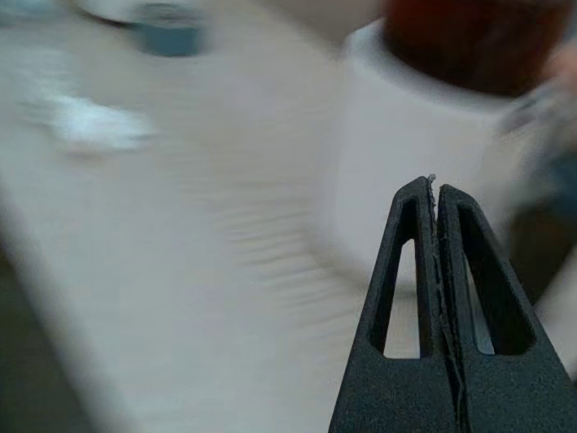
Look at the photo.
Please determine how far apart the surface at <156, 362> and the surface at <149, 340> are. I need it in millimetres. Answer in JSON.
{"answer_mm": 25}
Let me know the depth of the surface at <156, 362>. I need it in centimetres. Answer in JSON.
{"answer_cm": 49.1}
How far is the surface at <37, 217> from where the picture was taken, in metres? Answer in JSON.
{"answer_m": 0.619}
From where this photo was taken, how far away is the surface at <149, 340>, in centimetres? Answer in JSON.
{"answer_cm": 50.7}
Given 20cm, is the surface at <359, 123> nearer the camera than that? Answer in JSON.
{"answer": false}
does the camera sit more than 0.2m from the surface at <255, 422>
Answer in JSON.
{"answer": true}
